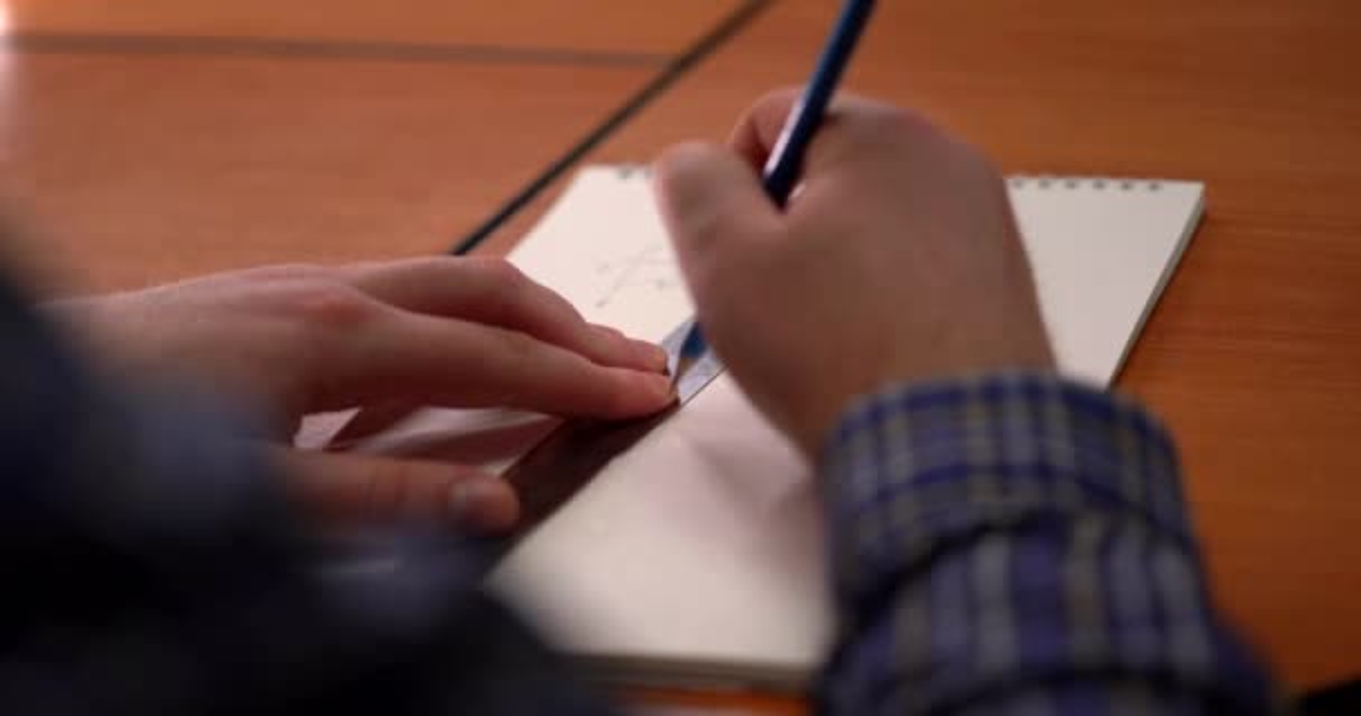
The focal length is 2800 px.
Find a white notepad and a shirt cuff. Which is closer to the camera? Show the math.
White notepad: at (726, 470), depth ≈ 69.3 cm
Shirt cuff: at (986, 470), depth ≈ 59.6 cm
Depths: 59.6 < 69.3
Answer: shirt cuff
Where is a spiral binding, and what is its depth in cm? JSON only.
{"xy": [1010, 182], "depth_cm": 86.9}
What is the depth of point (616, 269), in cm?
83.2
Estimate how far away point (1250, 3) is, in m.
1.026
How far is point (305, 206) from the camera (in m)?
0.913
